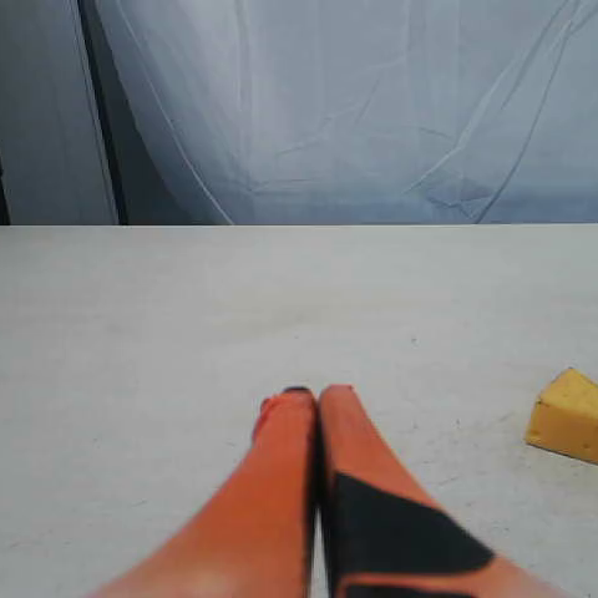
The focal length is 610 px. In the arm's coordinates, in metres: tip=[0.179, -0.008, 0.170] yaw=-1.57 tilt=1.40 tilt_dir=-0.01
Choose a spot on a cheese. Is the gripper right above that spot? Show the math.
Cheese: at (592, 421)
Spot straight below the gripper: below the image
Offset right in the image ≈ 0.165 m
Offset up in the image ≈ 0.176 m
Image right, in the arm's axes = (cos(yaw), sin(yaw)) = (cos(-1.57), sin(-1.57)) = (0.001, -1.000)
Image up, in the arm's axes = (-sin(yaw), cos(yaw)) = (1.000, 0.001)
Move = offset right × image right + offset up × image up = 0.165 × (0.001, -1.000) + 0.176 × (1.000, 0.001) = (0.176, -0.165) m
New position = tip + move = (0.179, -0.008) + (0.176, -0.165) = (0.355, -0.173) m
Distance to move = √(0.176² + (-0.165)²) = 0.241 m
Lined up (within 0.02 m)? 0.241 ≥ 0.02, so no
